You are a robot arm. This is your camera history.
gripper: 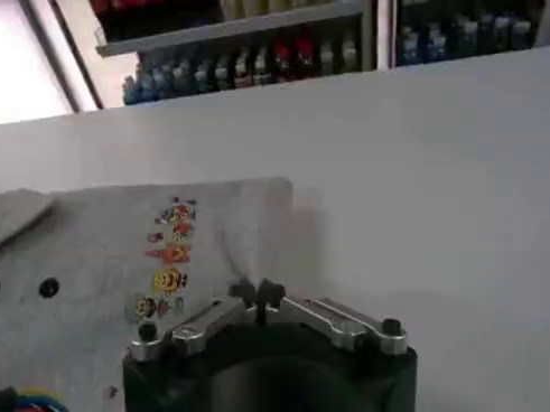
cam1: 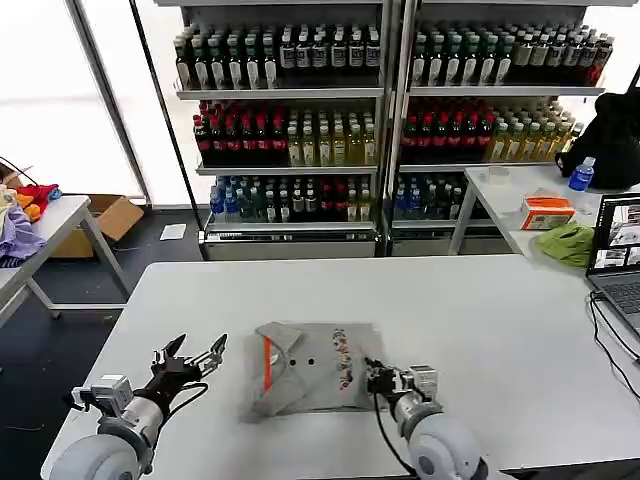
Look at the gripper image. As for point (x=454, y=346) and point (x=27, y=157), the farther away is point (x=27, y=157).
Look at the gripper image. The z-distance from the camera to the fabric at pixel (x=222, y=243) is 0.255 metres.
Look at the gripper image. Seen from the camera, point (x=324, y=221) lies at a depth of 0.286 metres.
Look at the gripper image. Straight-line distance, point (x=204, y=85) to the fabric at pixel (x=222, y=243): 1.158 metres.
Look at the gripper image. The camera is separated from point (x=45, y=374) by 0.206 metres.
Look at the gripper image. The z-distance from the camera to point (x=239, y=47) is 1.425 metres.
